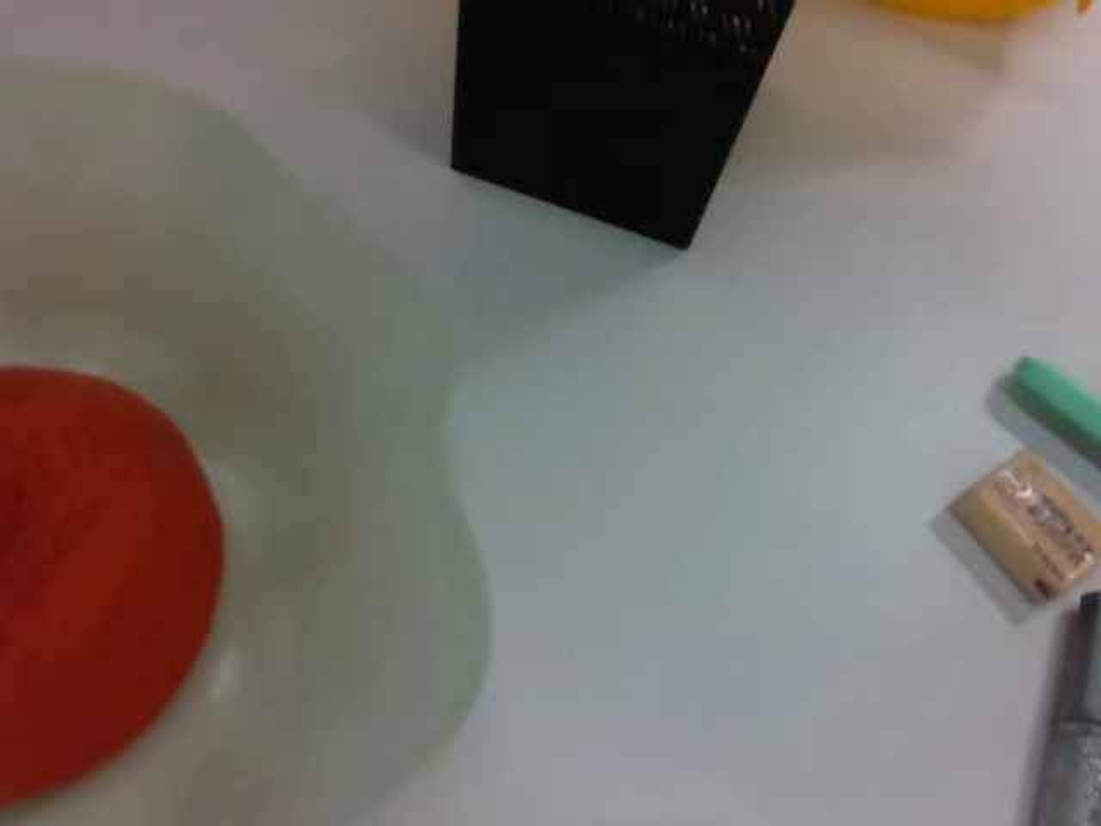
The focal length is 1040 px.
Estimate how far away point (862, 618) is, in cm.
25.7
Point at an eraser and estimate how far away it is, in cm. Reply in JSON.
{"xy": [1031, 525], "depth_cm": 25.9}
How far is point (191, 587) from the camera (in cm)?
21.3
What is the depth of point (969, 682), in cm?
25.3
